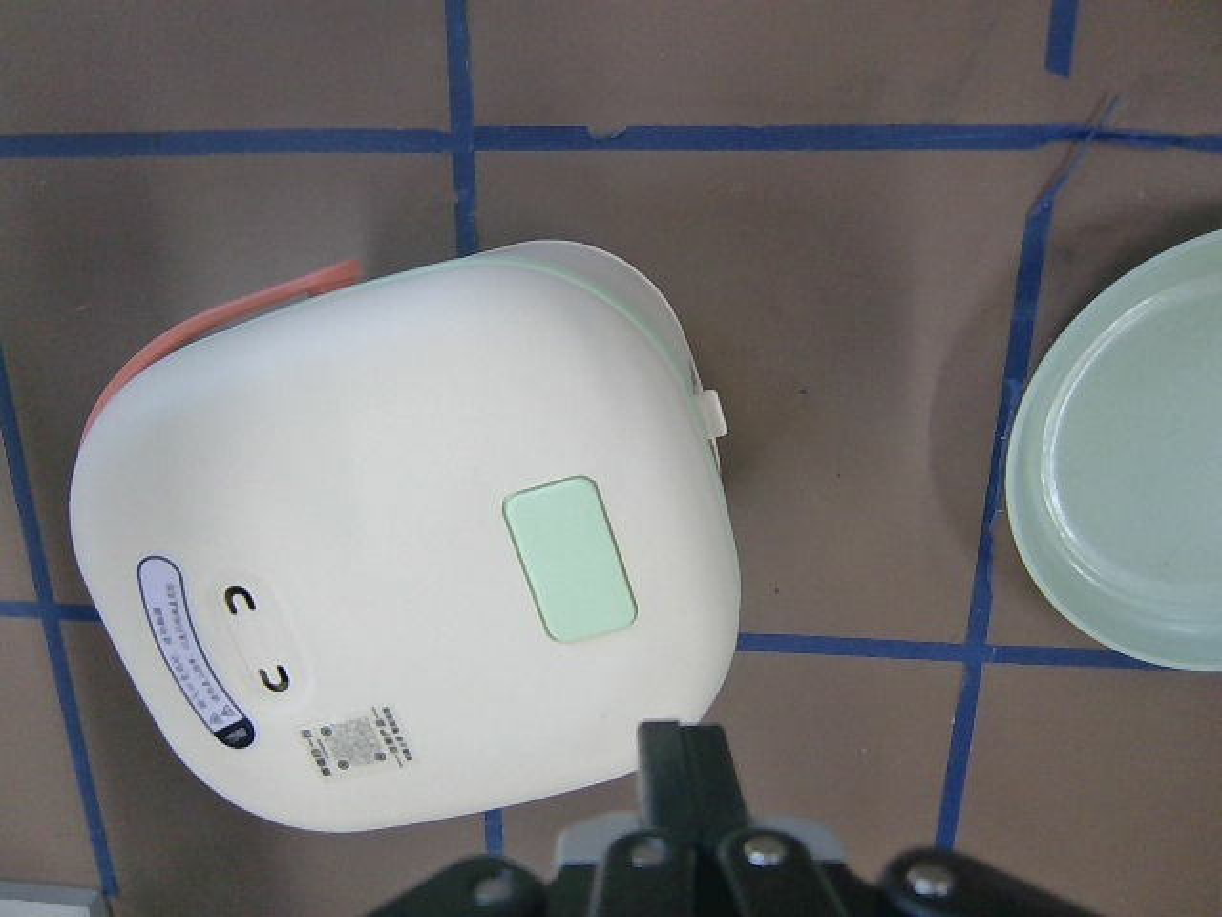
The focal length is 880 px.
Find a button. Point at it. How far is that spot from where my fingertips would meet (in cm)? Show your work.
Where the fingertips would meet: pixel (682, 784), depth ≈ 16.0 cm
Button: pixel (566, 558), depth ≈ 23.3 cm
Ahead = object depth - fingertip depth = 23.3 - 16.0 = 7.3 cm
Right of the fingertips ≈ -2.6 cm
Down from the fingertips ≈ -3.2 cm
Straight-line distance = sqrt(ahead^2 + right^2 + down^2) = sqrt(7.3^2 + (-2.6)^2 + (-3.2)^2) = 8.4 cm
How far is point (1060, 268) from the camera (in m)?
0.37
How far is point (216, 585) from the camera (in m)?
0.24
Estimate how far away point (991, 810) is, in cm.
45.9
